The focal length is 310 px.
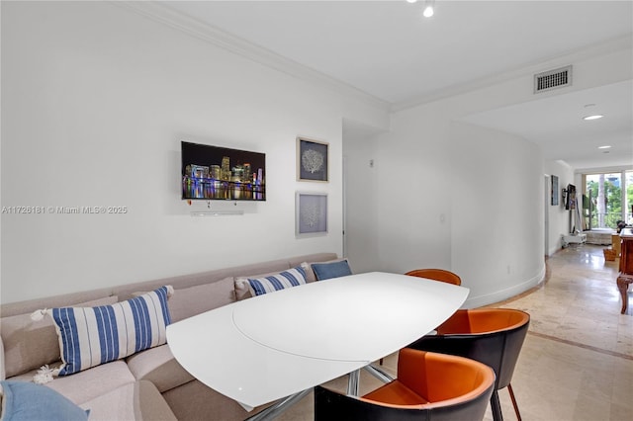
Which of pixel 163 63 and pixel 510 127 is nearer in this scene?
pixel 163 63

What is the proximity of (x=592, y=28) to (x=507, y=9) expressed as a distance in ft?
2.73

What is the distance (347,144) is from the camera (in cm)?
479

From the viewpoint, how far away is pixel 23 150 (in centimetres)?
176

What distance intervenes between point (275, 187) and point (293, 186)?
22cm

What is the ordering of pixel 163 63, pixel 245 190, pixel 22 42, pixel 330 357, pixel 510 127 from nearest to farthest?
pixel 330 357, pixel 22 42, pixel 163 63, pixel 245 190, pixel 510 127

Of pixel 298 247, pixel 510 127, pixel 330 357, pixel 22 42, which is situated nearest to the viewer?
pixel 330 357

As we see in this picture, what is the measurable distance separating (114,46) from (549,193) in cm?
869

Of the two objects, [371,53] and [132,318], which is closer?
[132,318]

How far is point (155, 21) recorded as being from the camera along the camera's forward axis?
2230 millimetres

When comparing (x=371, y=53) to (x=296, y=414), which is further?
(x=371, y=53)

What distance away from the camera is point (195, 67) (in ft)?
8.01

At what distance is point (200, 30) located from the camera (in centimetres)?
240

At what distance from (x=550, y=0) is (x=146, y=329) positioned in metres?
3.35

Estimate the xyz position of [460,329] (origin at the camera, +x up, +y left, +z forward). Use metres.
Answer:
(-0.75, -0.91, 1.93)

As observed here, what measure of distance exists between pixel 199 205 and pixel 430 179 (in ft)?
9.28

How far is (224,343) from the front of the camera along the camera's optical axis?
1.31m

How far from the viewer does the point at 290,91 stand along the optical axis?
311 centimetres

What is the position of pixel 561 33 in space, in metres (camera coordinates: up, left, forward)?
(1.43, -1.97, 2.46)

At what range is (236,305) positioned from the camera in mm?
1812

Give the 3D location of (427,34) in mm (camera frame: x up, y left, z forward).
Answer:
(1429, -901, 2480)

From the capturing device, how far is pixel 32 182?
5.88 feet

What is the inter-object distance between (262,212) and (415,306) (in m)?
1.67
